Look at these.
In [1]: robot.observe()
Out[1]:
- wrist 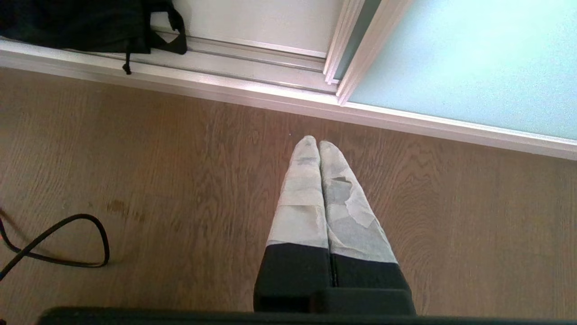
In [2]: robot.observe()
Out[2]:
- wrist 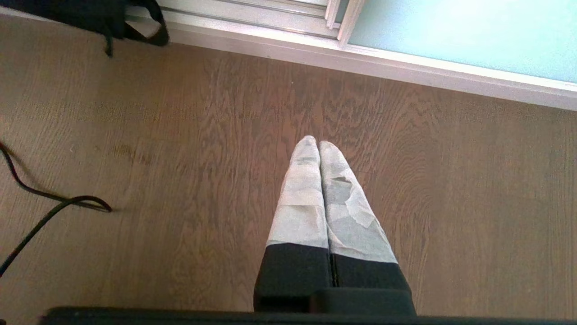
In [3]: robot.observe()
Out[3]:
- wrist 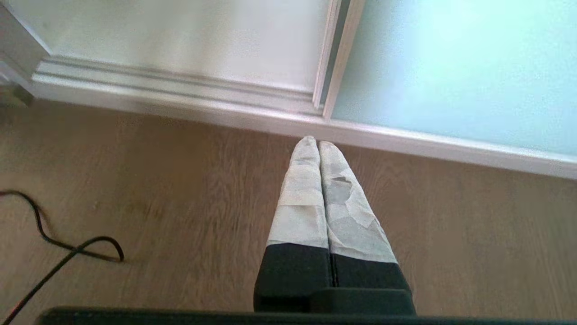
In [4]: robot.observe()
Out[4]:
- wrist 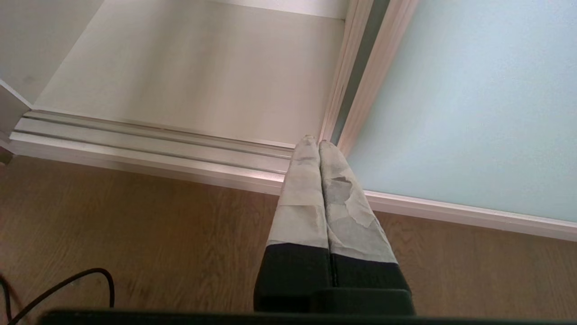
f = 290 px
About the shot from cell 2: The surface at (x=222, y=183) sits 558 millimeters from the camera.
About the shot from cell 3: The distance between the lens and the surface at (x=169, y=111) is 715 millimeters.
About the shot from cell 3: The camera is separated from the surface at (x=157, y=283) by 572 millimeters.
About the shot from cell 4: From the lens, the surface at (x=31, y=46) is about 625 millimeters away.
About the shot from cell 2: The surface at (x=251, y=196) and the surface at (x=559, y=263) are 634 millimeters apart.
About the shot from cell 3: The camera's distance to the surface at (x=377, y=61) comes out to 503 millimeters.
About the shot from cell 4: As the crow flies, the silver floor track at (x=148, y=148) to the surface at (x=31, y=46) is 337 millimeters.
